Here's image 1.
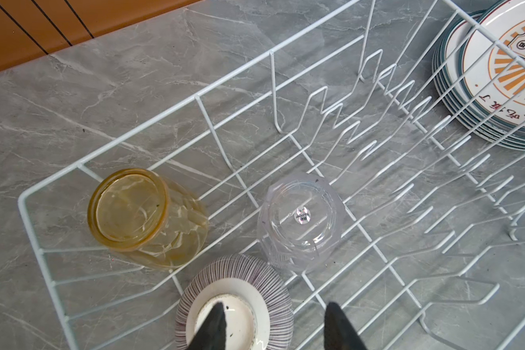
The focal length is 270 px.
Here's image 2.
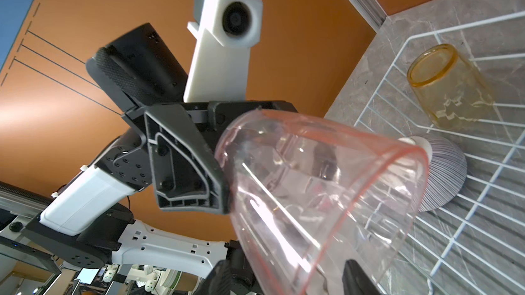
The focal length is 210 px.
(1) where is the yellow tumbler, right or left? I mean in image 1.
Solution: Left.
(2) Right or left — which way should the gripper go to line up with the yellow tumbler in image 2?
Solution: Right.
